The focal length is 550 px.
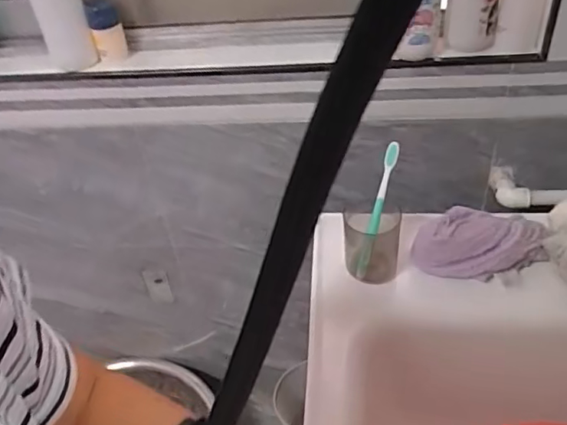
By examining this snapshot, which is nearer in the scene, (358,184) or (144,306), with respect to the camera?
(358,184)

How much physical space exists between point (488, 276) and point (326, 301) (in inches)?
8.58

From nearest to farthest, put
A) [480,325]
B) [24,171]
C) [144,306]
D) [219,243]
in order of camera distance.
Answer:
1. [480,325]
2. [24,171]
3. [219,243]
4. [144,306]

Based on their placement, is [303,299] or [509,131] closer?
[509,131]

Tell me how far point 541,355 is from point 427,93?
0.439 metres

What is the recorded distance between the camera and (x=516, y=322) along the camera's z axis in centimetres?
69.7

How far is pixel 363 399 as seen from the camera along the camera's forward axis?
0.775m

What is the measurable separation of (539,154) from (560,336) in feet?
1.261

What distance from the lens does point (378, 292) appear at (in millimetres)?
735

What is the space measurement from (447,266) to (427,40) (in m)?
0.359

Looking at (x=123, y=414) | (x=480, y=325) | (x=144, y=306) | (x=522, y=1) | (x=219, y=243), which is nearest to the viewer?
(x=123, y=414)

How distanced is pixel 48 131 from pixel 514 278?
2.679ft

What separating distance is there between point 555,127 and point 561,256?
317 mm

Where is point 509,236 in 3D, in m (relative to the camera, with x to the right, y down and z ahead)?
(0.295, 0.030, 0.718)

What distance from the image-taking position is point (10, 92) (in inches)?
37.74

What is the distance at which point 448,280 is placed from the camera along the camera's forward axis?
74.0 cm

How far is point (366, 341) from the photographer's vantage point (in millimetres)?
746

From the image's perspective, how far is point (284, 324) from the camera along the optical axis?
1364 millimetres

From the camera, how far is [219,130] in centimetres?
96.8

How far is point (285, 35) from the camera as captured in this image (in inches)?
38.05

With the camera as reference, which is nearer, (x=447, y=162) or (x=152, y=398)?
(x=152, y=398)

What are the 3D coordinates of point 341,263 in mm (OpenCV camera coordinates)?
(80, 69, 763)

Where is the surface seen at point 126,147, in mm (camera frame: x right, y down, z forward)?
(-281, -117, 978)
